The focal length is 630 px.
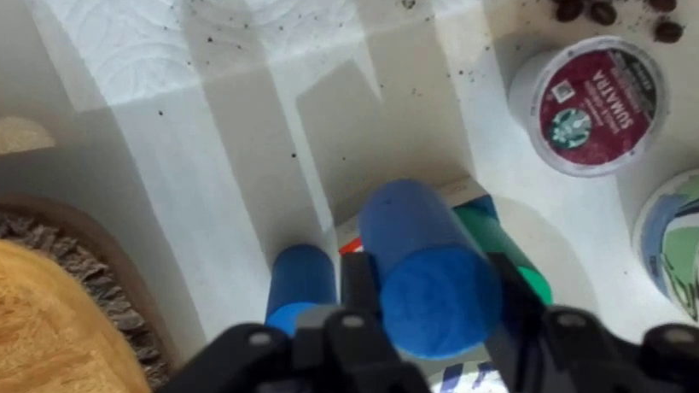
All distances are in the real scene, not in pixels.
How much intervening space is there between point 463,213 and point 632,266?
0.342ft

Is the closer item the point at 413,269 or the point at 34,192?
the point at 413,269

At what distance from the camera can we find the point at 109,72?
0.257 meters

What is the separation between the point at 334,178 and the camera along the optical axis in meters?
0.276

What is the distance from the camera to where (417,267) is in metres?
0.153

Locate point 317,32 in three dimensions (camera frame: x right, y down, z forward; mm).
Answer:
(-14, -66, 259)

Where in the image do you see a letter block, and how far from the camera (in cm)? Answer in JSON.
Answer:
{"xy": [477, 204], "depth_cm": 25.1}

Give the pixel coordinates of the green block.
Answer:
[499, 244]

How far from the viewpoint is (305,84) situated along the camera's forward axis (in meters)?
0.264

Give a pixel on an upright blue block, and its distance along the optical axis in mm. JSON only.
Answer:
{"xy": [437, 299], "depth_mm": 153}

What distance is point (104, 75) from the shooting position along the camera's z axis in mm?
257

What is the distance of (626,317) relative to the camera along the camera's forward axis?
30.3cm

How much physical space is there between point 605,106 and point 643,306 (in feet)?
0.401

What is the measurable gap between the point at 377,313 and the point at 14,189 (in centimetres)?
20.5

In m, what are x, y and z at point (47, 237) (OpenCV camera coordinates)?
(-0.106, 0.014, 0.213)

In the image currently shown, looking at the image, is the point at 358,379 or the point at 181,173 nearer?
the point at 358,379

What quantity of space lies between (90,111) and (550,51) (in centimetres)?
19.2

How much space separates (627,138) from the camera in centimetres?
23.1

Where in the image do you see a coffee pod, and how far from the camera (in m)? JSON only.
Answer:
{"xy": [591, 108], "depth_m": 0.227}

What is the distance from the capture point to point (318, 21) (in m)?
0.257
